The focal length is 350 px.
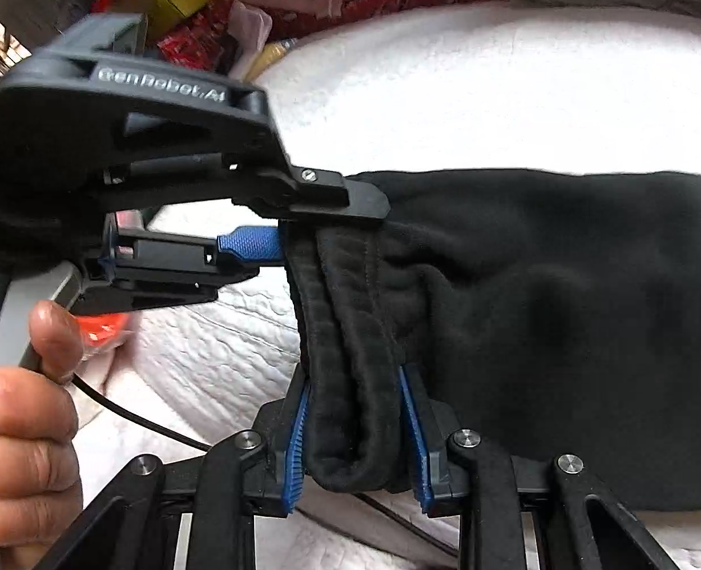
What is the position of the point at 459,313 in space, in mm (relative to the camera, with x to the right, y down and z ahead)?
(45, 12, 140)

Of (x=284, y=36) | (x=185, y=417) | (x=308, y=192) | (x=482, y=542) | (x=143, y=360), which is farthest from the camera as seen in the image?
(x=284, y=36)

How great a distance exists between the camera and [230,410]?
23.9 cm

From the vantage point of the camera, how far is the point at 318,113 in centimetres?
34.6

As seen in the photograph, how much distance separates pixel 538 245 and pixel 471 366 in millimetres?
63

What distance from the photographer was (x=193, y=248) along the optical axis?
13.4 cm

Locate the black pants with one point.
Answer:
(573, 324)

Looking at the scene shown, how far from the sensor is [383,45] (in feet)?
1.237

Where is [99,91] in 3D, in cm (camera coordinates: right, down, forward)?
(-5.5, -4.2, 5.3)

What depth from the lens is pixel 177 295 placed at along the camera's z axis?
0.146 meters

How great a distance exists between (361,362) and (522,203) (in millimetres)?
108

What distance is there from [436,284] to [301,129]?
0.887ft

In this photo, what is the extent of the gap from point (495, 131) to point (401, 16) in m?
0.366

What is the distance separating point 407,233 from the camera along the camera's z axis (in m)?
0.149

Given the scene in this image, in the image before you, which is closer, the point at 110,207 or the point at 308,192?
the point at 110,207

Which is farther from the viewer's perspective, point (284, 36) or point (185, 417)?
point (284, 36)

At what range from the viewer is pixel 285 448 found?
75 mm

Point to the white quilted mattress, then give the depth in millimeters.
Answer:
[516,78], 236 millimeters

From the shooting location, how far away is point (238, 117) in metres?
0.074
